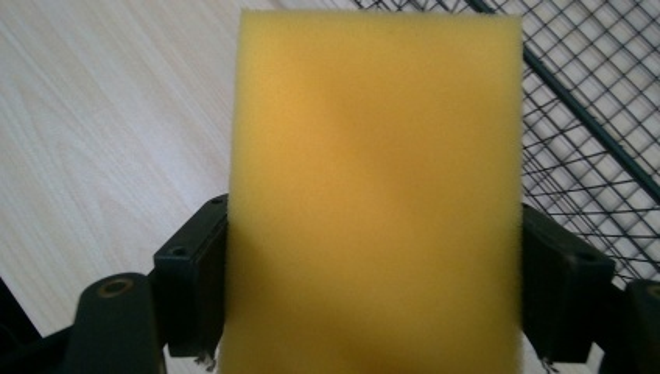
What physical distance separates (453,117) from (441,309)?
0.042m

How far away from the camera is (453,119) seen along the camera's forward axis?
7.4 centimetres

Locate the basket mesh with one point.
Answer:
[592, 100]

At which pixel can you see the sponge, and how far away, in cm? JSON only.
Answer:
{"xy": [374, 187], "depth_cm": 7.4}

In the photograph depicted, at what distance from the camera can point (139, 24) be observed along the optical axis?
20.6 cm

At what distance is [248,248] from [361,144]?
1.36 inches

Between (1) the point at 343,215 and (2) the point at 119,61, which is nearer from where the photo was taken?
(1) the point at 343,215

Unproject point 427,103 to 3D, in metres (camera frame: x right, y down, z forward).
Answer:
(0.021, -0.018, 0.074)

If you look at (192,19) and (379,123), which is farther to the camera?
(192,19)

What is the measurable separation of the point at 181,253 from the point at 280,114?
1.39 inches

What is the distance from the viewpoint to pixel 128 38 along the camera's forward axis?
0.205 m

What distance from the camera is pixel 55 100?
20.3 cm

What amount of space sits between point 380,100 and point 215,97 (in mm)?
152

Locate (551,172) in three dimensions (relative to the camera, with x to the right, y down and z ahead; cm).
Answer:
(12.7, -0.8, 19.1)

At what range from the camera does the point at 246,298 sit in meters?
0.076

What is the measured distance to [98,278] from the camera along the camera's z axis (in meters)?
0.191

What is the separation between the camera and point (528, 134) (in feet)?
0.635

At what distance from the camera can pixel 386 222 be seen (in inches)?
2.93
